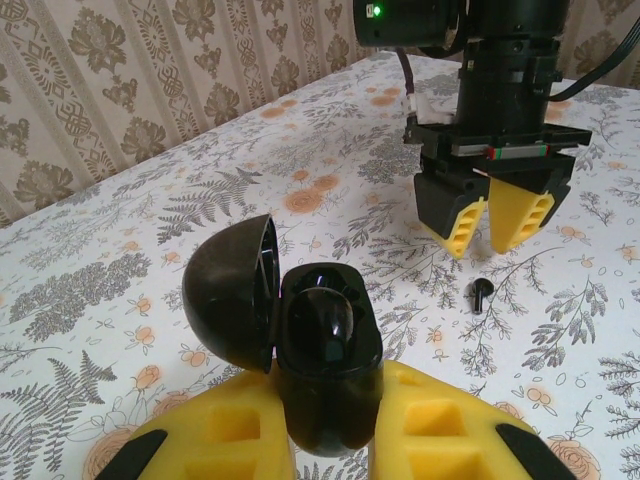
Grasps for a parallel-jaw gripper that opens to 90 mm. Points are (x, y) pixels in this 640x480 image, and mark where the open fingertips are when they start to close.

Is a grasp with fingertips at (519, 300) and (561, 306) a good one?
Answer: No

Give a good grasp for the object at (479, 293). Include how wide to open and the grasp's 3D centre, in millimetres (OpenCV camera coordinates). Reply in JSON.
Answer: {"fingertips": [[458, 294], [507, 295]], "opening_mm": 38, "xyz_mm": [128, 44, 313]}

